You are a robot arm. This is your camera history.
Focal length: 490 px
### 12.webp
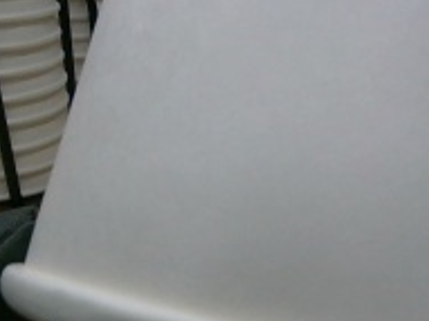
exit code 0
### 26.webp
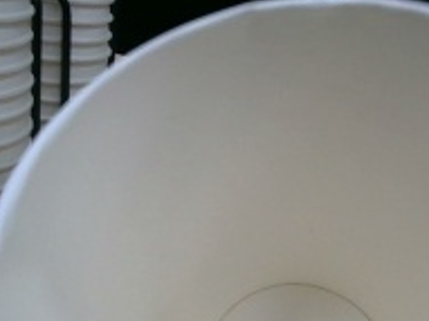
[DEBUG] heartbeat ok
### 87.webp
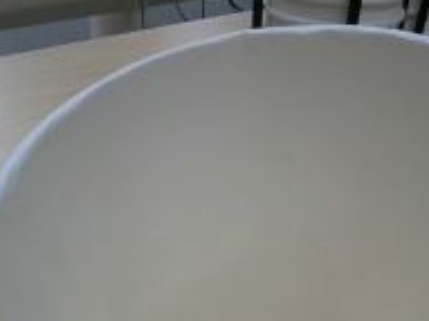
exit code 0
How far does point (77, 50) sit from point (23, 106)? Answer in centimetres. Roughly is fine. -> 13
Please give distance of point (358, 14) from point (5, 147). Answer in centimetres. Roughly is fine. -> 25
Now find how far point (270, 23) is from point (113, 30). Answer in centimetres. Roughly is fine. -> 169
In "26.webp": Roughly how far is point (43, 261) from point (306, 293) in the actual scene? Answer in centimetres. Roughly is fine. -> 7
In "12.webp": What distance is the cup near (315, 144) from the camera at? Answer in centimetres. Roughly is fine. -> 5
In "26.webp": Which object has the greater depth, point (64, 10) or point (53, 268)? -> point (64, 10)
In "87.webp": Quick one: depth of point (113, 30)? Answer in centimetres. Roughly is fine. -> 189
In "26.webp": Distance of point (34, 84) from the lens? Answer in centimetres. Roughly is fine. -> 31
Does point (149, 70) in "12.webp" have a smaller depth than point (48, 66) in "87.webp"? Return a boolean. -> true
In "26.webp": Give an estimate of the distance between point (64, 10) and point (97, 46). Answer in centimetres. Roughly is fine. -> 4
